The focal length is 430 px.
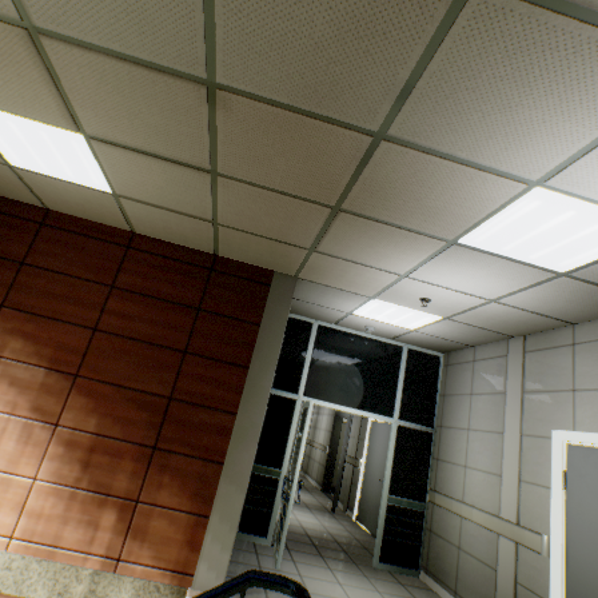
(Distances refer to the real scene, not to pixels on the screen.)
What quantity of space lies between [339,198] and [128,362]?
302 centimetres

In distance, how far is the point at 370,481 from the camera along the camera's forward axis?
942cm

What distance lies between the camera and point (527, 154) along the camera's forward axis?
2.27 m

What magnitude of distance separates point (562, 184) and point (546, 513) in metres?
3.66

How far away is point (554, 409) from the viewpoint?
4.75 metres

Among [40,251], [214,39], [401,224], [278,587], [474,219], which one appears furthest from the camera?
[40,251]

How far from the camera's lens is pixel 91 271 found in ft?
16.0

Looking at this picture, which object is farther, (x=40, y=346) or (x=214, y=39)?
(x=40, y=346)

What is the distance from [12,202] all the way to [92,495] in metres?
3.35

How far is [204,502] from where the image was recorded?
4589mm

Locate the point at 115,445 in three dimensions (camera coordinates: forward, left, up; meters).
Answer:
(4.55, 1.88, -1.46)

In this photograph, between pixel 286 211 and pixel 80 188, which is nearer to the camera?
pixel 286 211

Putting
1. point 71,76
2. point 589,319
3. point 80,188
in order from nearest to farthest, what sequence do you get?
point 71,76, point 80,188, point 589,319

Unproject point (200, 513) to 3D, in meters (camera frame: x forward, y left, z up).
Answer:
(4.56, 0.99, -2.12)

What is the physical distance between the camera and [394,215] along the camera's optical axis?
3.25m

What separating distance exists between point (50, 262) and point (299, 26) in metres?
4.21

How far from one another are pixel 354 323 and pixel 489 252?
3.51m

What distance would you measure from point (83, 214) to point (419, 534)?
6506 millimetres

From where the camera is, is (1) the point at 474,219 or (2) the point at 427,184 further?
(1) the point at 474,219

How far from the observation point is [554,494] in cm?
449

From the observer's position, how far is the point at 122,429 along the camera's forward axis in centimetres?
460

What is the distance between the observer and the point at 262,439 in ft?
22.0

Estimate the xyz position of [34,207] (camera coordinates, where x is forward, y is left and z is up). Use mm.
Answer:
(4919, 3096, 1091)
